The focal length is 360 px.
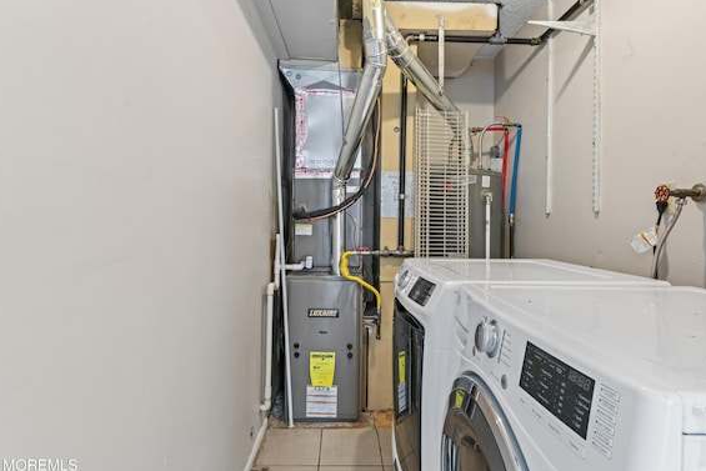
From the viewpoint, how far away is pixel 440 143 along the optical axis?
215cm

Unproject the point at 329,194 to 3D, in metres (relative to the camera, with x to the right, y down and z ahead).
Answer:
(-0.15, -0.27, 2.27)

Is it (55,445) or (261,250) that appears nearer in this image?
(55,445)

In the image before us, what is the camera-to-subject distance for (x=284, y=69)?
2.17 meters

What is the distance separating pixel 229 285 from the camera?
1.36m

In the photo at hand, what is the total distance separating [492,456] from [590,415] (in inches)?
11.1

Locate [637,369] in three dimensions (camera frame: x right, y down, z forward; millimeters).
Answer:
(344, 161, 437)

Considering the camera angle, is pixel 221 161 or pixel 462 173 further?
pixel 462 173

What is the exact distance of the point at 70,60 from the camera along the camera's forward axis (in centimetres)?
55

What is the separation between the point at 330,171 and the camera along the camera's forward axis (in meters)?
2.26

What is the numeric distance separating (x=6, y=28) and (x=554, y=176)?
214cm

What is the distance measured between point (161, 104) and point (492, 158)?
2.22 m

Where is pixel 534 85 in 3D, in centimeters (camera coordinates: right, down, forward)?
(110, -92, 214)

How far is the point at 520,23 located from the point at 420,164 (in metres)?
1.18

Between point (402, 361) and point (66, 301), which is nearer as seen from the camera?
point (66, 301)

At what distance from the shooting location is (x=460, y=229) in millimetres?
2120

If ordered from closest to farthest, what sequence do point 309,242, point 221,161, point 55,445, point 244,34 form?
point 55,445 → point 221,161 → point 244,34 → point 309,242

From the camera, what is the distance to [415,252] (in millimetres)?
2148

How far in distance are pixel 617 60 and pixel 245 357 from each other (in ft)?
6.72

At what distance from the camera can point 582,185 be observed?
1712 mm

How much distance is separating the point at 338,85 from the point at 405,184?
2.52 feet

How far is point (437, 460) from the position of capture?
0.99 meters

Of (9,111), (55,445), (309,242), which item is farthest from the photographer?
(309,242)
